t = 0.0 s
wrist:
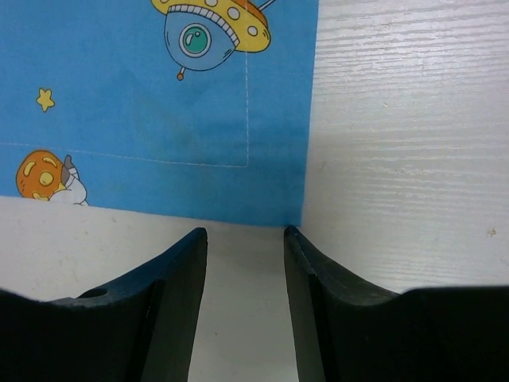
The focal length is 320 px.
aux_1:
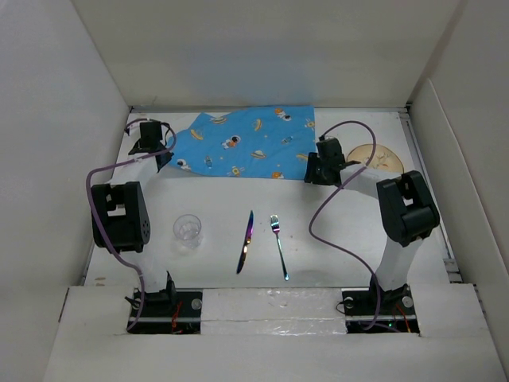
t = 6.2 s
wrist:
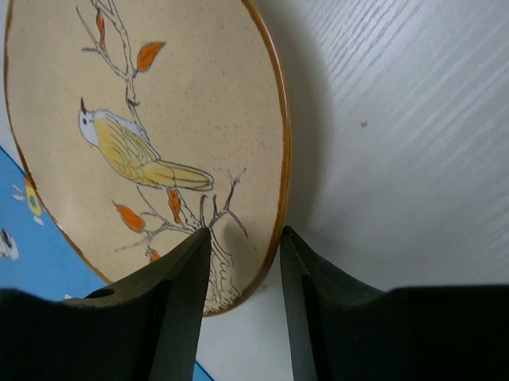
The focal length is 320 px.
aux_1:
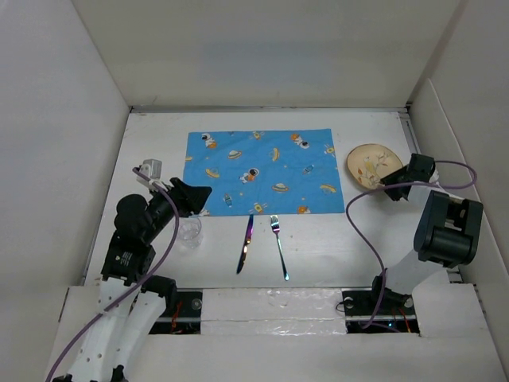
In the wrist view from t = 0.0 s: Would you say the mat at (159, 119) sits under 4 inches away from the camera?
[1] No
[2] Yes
[1] No
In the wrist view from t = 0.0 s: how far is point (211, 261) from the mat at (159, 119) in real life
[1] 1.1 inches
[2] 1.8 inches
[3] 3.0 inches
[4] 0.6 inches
[3] 3.0 inches
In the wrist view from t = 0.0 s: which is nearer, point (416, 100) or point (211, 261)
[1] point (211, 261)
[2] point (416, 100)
[2] point (416, 100)
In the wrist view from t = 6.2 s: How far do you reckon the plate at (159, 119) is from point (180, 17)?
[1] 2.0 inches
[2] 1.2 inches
[1] 2.0 inches
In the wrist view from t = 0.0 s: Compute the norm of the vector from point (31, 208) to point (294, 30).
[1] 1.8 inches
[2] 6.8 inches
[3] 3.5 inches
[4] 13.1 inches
[2] 6.8 inches
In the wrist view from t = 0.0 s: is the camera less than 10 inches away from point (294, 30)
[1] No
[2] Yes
[2] Yes
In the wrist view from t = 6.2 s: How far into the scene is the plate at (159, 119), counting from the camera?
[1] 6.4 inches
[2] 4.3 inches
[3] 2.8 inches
[1] 6.4 inches
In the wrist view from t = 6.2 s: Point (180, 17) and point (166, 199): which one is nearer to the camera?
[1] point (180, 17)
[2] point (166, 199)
[1] point (180, 17)
